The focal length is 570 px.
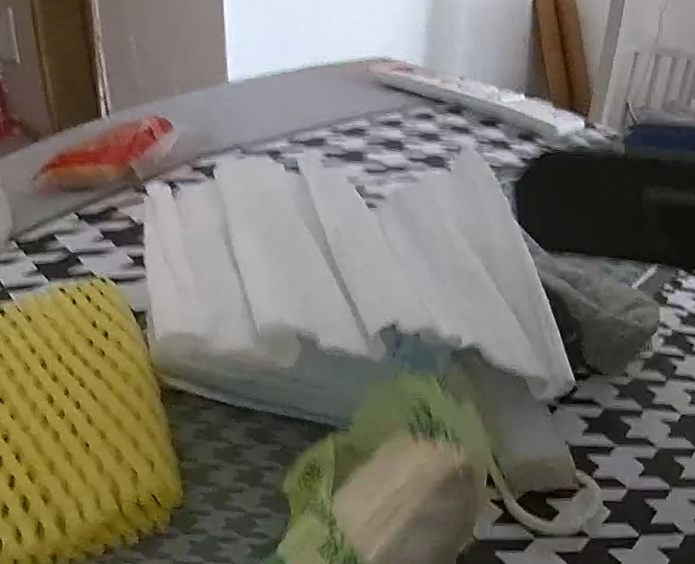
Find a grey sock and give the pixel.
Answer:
[605,308]

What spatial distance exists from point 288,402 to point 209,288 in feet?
0.161

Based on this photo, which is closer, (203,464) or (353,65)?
(203,464)

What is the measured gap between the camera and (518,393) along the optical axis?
16.2cm

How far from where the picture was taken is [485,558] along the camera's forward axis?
12.7 cm

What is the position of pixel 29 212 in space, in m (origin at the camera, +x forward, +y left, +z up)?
(0.287, 0.176, 0.050)

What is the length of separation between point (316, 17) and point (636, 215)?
4.966 ft

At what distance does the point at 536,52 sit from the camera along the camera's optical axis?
7.076 feet

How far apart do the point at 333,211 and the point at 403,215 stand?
4.6cm

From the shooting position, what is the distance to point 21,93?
2690 millimetres

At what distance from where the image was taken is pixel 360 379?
14.9cm

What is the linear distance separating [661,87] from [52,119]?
255.0cm

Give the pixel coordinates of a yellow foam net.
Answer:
(56,433)

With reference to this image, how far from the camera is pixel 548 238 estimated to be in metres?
0.092

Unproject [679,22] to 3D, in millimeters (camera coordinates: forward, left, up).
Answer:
(1778, -1253, 1116)

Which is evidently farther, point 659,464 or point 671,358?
point 671,358

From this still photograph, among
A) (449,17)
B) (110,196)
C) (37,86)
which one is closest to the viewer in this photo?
(110,196)

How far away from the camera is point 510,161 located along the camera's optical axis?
36.0 cm

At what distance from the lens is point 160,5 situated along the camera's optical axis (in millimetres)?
1413
